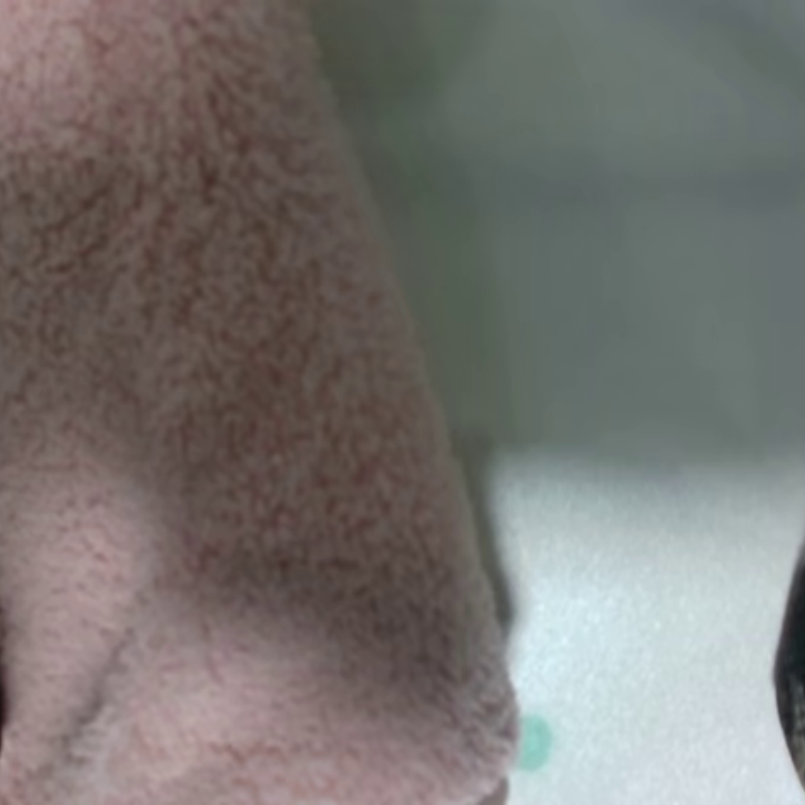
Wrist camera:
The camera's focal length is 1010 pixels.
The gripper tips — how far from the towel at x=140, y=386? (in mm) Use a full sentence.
From the end effector fingertips to the towel at x=140, y=386 it is 44 mm.
